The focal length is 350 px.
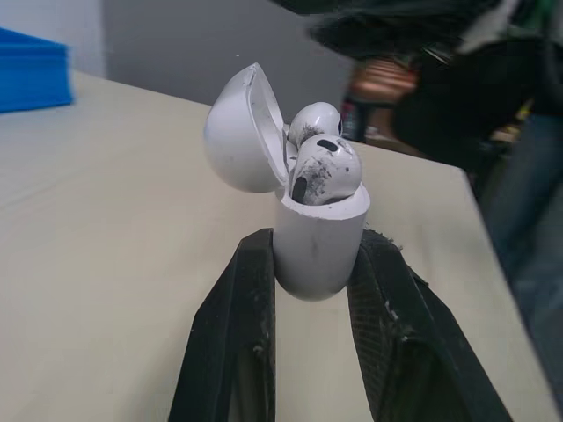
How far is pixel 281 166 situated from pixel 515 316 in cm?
26.4

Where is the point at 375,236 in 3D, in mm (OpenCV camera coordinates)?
(22, 6, 80)

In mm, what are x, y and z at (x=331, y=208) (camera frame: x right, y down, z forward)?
(10, 0, 68)

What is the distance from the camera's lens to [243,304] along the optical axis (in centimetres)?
6.4

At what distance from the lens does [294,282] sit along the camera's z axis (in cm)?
7.8

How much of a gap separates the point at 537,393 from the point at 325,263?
20.8cm

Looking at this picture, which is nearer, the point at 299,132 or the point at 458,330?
the point at 458,330

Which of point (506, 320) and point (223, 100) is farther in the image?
point (506, 320)

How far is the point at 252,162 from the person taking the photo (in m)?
0.067

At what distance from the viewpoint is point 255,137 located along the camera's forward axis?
65 mm

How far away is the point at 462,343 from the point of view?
60 mm

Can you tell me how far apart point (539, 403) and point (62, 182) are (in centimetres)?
39.2

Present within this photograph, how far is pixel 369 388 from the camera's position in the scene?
0.070 m

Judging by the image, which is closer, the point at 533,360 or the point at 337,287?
the point at 337,287

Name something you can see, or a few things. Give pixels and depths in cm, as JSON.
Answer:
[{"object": "case", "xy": [318, 247], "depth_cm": 7.0}]

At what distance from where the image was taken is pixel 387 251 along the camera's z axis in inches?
2.91

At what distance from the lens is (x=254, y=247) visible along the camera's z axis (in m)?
0.078

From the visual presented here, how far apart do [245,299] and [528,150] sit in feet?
3.452
